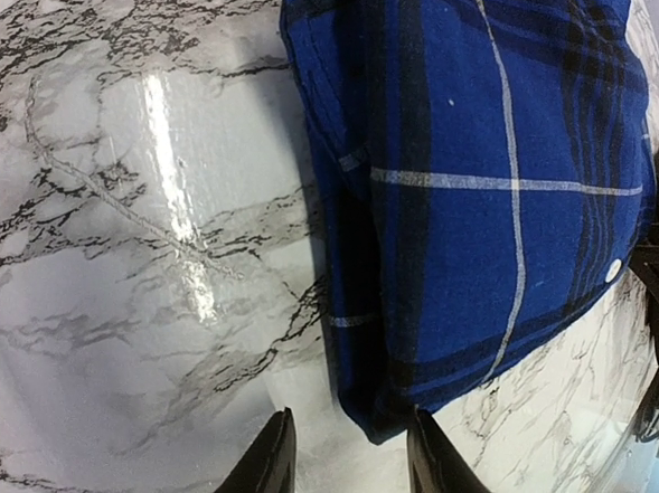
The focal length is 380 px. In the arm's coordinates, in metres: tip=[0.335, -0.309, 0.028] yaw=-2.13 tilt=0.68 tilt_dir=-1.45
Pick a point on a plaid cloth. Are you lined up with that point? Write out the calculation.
Plaid cloth: pixel (473, 87)
Where the gripper would land if it went straight down: (317, 401)
Offset right in the picture ≈ 0.024 m
Offset up in the picture ≈ 0.088 m
Picture right, in the arm's axes = (cos(yaw), sin(yaw)) = (cos(-2.13), sin(-2.13)) = (-0.531, -0.848)
Picture up, in the arm's axes = (-sin(yaw), cos(yaw)) = (0.848, -0.531)
Move = offset right × picture right + offset up × picture up = 0.024 × (-0.531, -0.848) + 0.088 × (0.848, -0.531) = (0.062, -0.067) m
Target = tip + move = (0.335, -0.309) + (0.062, -0.067) = (0.397, -0.376) m
Length of the move = √(0.062² + (-0.067)²) = 0.091 m
Lined up (within 0.02 m)? 0.091 ≥ 0.02, so no
